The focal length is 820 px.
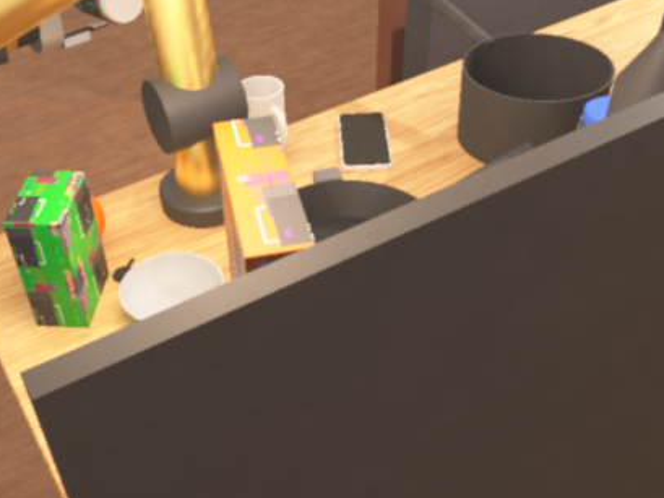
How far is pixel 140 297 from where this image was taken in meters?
0.985

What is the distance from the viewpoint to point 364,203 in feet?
3.637

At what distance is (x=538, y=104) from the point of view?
3.666 ft

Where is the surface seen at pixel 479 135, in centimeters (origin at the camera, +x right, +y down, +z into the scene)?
(20.2, -15.8, 119.1)

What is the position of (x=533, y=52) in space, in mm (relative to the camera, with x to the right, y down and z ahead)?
(294, -292, 1282)

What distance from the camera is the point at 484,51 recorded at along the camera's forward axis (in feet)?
4.129

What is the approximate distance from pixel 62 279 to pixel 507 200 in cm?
58.3

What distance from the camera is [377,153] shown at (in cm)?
122.2

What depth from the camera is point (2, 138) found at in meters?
2.687

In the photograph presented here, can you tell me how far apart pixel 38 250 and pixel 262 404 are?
0.509 meters

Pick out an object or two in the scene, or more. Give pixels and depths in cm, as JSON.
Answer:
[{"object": "pot", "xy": [521, 77], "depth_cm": 130.8}, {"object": "bowl", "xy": [166, 283], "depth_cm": 101.0}, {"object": "box", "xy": [57, 249], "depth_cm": 87.7}, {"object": "phone", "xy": [364, 141], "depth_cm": 124.6}]

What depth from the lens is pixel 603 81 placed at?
3.997ft

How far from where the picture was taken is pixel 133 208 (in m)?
1.140
